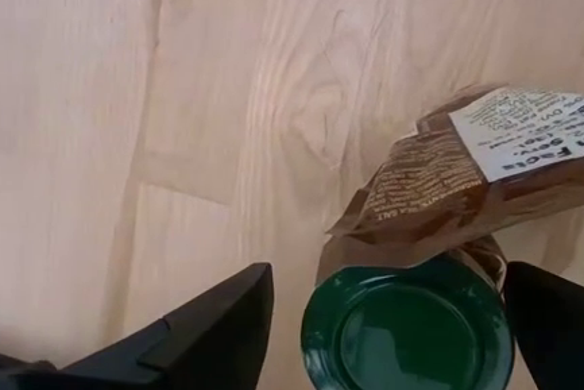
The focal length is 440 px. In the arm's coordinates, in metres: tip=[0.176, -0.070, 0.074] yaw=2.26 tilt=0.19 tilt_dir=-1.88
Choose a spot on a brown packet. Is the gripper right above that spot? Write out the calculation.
Brown packet: pixel (517, 166)
Spot straight below the gripper: (385, 287)
Error right in the picture ≈ 0.025 m
Error up in the picture ≈ 0.032 m
Picture right, in the arm's axes = (cos(yaw), sin(yaw)) = (cos(2.26), sin(2.26)) = (-0.636, 0.772)
Picture up, in the arm's axes = (-sin(yaw), cos(yaw)) = (-0.772, -0.636)
Move = error right × picture right + error up × picture up = 0.025 × (-0.636, 0.772) + 0.032 × (-0.772, -0.636) = (-0.041, -0.001) m
Target = tip + move = (0.176, -0.070) + (-0.041, -0.001) = (0.135, -0.071) m
Length of the move = √((-0.041)² + (-0.001)²) = 0.041 m
Lined up (within 0.02 m)? 0.041 ≥ 0.02, so no
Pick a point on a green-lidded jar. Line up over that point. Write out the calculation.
Green-lidded jar: pixel (407, 348)
Spot straight below the gripper: (385, 287)
Error right in the picture ≈ 0.005 m
Error up in the picture ≈ -0.004 m
Picture right, in the arm's axes = (cos(yaw), sin(yaw)) = (cos(2.26), sin(2.26)) = (-0.636, 0.772)
Picture up, in the arm's axes = (-sin(yaw), cos(yaw)) = (-0.772, -0.636)
Move = error right × picture right + error up × picture up = 0.005 × (-0.636, 0.772) + (-0.004) × (-0.772, -0.636) = (0.000, 0.006) m
Target = tip + move = (0.176, -0.070) + (0.000, 0.006) = (0.176, -0.064) m
Length of the move = √(0.000² + 0.006²) = 0.006 m
Lined up before the move (within 0.02 m)? 0.006 < 0.02, so yes
